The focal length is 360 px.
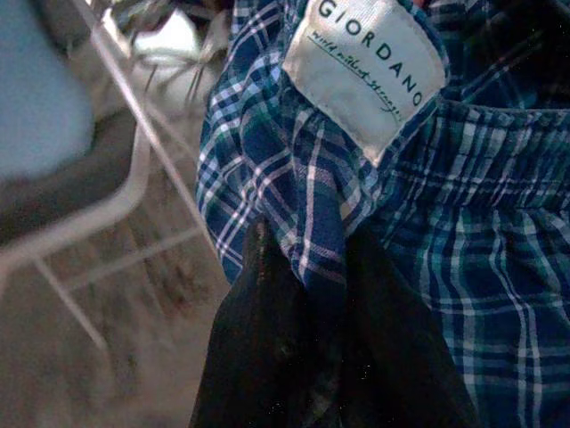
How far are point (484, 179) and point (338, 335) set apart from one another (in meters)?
0.079

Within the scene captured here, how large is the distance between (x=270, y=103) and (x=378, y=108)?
0.095 feet

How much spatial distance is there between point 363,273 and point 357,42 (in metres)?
0.047

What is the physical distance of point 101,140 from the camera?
0.736 m

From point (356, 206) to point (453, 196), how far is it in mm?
60

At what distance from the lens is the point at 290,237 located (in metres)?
0.068

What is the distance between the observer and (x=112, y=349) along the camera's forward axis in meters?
0.879

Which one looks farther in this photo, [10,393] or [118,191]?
[10,393]

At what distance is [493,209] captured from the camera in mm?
120

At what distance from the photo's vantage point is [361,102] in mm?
76

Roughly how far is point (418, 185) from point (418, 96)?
42mm

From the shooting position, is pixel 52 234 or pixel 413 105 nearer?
pixel 413 105

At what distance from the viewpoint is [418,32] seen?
0.073 metres

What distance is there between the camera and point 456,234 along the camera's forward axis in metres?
0.117

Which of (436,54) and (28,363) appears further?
(28,363)

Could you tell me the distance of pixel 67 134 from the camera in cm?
68.7

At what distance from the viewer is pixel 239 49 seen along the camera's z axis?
0.146m

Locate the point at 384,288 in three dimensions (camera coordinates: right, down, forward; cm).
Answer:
(1.7, 1.3, 6.3)

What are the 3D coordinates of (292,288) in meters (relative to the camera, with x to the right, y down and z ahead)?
(0.001, 0.013, 0.063)

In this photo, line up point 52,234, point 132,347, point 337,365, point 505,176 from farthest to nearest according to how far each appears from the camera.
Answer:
point 132,347 → point 52,234 → point 505,176 → point 337,365

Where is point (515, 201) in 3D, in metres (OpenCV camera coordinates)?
(0.075, -0.004, 0.118)

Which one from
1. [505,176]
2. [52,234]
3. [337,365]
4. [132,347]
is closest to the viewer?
[337,365]

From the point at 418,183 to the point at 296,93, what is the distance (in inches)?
2.16
